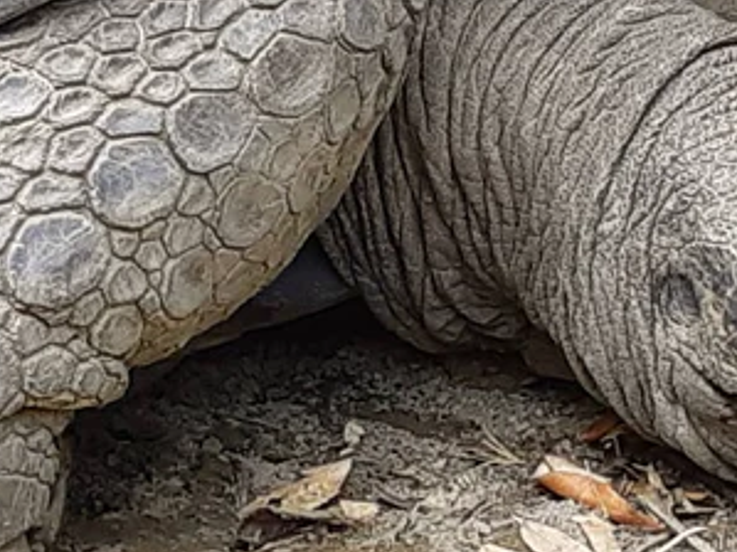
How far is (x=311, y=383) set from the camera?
4.32 metres

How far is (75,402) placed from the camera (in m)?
3.47

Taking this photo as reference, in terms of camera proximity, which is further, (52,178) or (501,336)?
(501,336)

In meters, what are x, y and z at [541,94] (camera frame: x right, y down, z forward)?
(0.26, -0.28, 3.99)

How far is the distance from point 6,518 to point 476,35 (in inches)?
43.7

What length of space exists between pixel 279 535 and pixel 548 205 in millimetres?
643

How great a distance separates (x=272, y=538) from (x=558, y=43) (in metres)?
0.88

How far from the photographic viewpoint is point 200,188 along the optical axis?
3450mm

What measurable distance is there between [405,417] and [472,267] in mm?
264

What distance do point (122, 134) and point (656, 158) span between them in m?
0.84

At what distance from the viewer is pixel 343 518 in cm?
384

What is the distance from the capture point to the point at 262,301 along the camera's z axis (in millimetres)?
4148

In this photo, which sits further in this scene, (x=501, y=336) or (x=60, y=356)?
(x=501, y=336)

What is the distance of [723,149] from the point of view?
372cm

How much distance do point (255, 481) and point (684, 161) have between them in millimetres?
813

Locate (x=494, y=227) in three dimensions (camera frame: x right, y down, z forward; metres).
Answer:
(0.20, -0.07, 4.08)

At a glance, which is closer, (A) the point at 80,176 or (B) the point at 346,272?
(A) the point at 80,176

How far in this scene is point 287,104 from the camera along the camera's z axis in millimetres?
3502

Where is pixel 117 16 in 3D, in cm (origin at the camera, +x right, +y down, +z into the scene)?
(-33, -34, 344)

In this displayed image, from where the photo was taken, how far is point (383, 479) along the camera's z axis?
13.0 feet

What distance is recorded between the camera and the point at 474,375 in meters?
4.34
